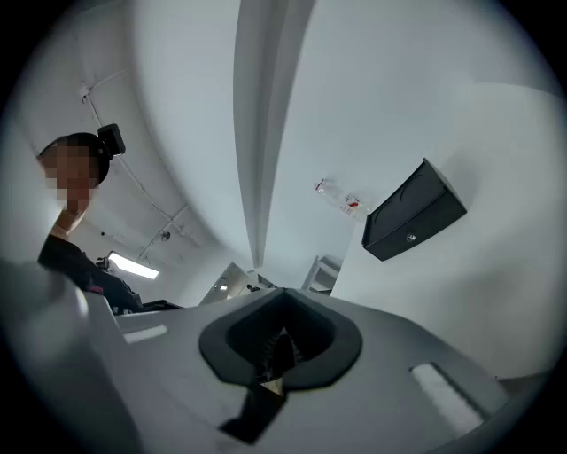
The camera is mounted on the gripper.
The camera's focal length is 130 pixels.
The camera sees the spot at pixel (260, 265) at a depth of 2.51 m.
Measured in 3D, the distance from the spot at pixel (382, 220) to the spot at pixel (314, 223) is 0.60 m.
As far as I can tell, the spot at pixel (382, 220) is 0.32 m from the camera.
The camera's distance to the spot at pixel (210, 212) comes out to 1.52 m.
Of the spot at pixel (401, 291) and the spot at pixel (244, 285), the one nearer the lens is the spot at pixel (401, 291).
